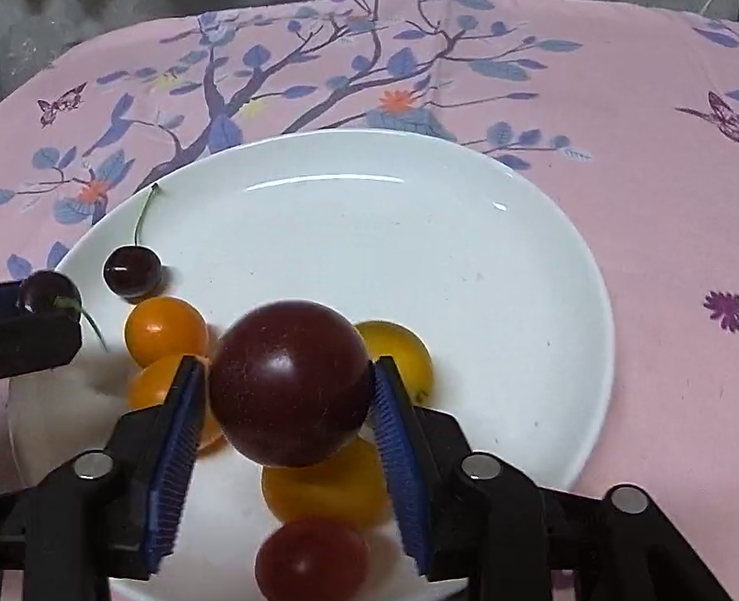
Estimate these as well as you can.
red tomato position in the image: [312, 563]
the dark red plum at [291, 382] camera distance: 10.5cm.
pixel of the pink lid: Not in frame.
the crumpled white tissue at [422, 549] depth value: Not in frame.
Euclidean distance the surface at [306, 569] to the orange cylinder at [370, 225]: Orange cylinder not found.
